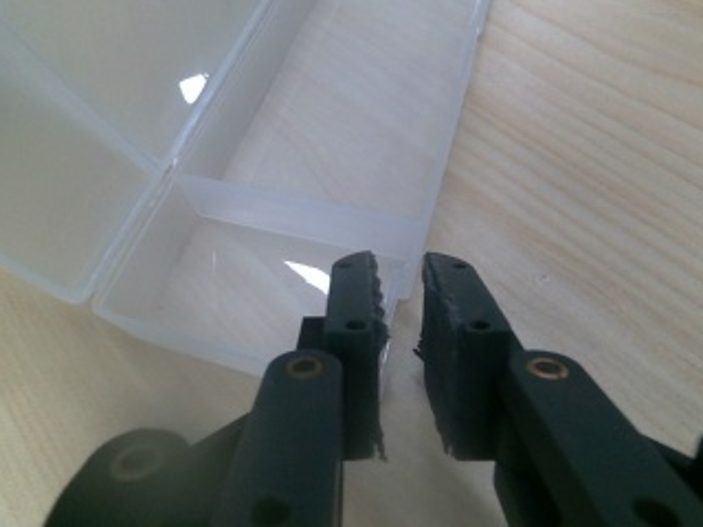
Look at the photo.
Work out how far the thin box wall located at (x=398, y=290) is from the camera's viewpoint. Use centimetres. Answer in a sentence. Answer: Relative to the camera, the thin box wall located at (x=398, y=290) sits at a depth of 11.6 centimeters.
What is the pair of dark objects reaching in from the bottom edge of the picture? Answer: The gripper's fingers
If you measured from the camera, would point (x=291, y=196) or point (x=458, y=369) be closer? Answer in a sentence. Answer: Between point (x=458, y=369) and point (x=291, y=196), the nearer to the camera turns out to be point (x=458, y=369).
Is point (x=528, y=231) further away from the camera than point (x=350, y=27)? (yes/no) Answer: no
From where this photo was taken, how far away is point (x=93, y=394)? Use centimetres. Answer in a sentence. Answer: The estimated depth of point (x=93, y=394) from the camera is 12.6 centimeters.
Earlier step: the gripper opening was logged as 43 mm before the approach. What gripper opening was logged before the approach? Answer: 43 mm
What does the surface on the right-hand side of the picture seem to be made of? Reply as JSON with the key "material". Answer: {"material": "light wood or wood-effect laminate"}
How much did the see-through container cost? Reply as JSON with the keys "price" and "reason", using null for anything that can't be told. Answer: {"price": null, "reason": "The photo does not show what it cost."}
